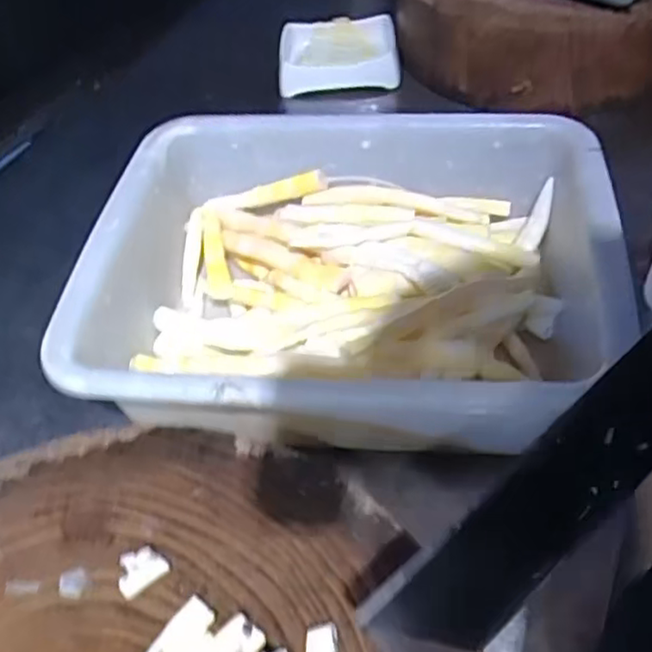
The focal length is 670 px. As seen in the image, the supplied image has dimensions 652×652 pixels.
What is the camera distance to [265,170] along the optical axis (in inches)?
25.57

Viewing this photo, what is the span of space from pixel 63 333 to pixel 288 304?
0.190 metres

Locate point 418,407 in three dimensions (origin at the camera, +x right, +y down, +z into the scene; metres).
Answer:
(0.060, 0.053, 0.427)

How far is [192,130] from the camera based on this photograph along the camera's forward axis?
2.062 feet

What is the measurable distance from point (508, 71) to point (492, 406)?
48.4 centimetres

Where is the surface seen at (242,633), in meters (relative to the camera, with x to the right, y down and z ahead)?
(-0.042, 0.156, 0.333)

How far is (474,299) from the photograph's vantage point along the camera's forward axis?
0.550 metres

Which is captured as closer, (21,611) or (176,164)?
(21,611)

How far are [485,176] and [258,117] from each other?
0.704 ft

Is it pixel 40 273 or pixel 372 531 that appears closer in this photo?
pixel 372 531

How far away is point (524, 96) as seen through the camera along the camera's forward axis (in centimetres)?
77.8

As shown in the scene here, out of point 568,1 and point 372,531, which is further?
point 568,1

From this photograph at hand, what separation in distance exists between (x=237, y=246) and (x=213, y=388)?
0.771 feet

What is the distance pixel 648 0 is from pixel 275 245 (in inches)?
18.72

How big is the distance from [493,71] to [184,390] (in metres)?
0.540

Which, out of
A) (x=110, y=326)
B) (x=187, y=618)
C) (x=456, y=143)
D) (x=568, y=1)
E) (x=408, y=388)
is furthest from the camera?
(x=568, y=1)

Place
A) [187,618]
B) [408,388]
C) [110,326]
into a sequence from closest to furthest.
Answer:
[187,618], [408,388], [110,326]

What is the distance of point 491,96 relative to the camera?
807mm

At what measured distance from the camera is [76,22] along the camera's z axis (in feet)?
4.246

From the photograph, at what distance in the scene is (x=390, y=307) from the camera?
552 mm

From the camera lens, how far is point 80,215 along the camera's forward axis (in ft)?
2.604

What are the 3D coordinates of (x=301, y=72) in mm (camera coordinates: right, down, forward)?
(-30, -310, 836)

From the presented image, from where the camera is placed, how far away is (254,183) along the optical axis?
66.2 centimetres
